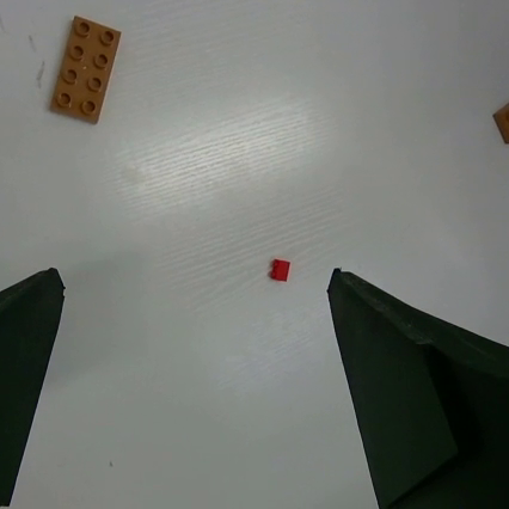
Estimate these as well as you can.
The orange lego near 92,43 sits 30.8 cm from the camera.
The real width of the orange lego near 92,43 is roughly 3.2 cm.
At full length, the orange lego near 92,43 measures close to 6.3 cm.
